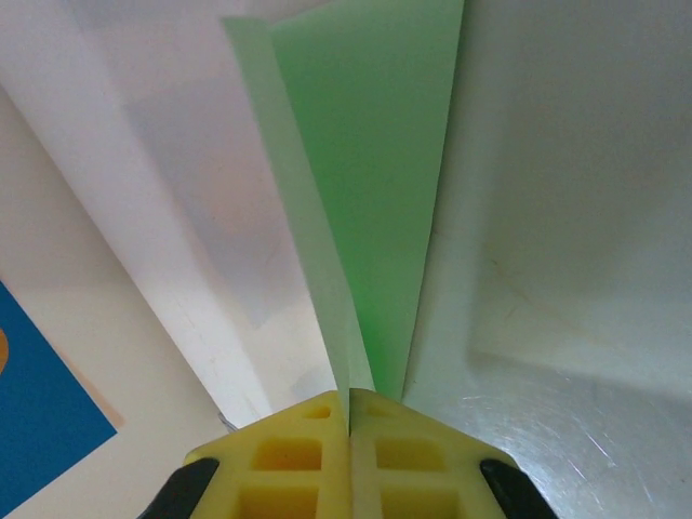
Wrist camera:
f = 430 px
I want to know how far the spot at [620, 100] is from the camera. Round it. Tell me briefly. -> Roughly 7 cm.
Taking the spot at [361, 213] as the reference, how far behind it is the spot at [50, 131] in depth? Round it. Tell me briefly. -> 33 cm.
what depth is the spot at [583, 289] at
Round it. Tell me briefly. -> Its depth is about 9 cm.
